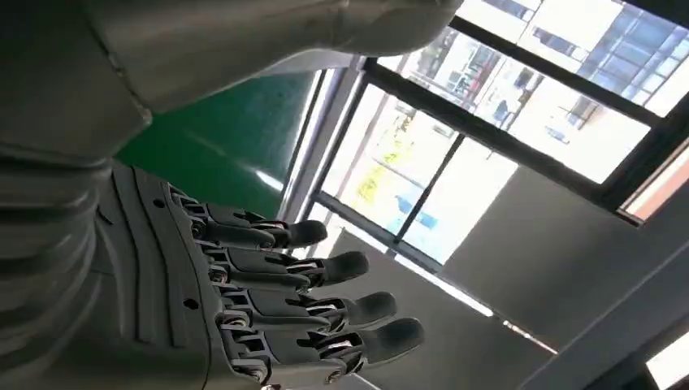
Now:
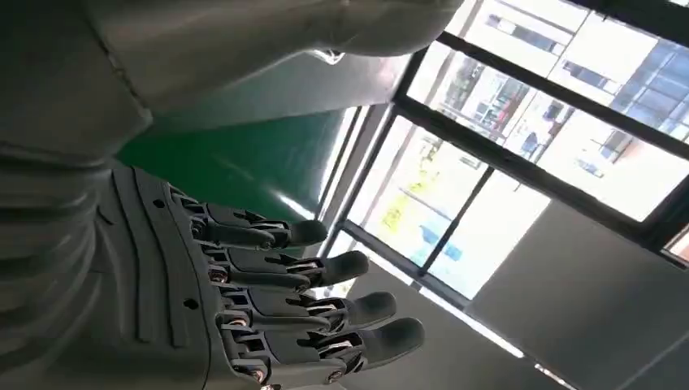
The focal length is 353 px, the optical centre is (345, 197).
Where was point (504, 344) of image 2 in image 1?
[474, 304]
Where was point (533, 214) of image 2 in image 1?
[502, 181]
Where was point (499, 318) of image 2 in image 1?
[470, 282]
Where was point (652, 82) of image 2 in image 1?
[617, 49]
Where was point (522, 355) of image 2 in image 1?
[492, 314]
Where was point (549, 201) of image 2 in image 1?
[517, 167]
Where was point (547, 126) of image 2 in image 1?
[517, 94]
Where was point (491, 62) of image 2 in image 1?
[464, 28]
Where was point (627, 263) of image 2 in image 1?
[588, 225]
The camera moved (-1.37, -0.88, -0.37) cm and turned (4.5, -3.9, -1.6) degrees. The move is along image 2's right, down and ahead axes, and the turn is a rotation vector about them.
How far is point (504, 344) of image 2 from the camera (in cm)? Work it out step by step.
Same point in image 1: (474, 304)
Lens distortion: small
With the camera's turn undone = (474, 304) rotated by (-4.5, 3.9, 1.6) degrees = (502, 343)
Parallax in x = 502 - 504 = -2 px, too small to triangulate
Estimated depth ≈ 368.7 cm
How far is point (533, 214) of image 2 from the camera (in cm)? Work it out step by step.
Same point in image 1: (502, 181)
Lens distortion: small
With the camera's turn undone = (502, 181) rotated by (-4.5, 3.9, 1.6) degrees = (532, 214)
Parallax in x = 532 - 533 = -1 px, too small to triangulate
Estimated depth ≈ 326.9 cm
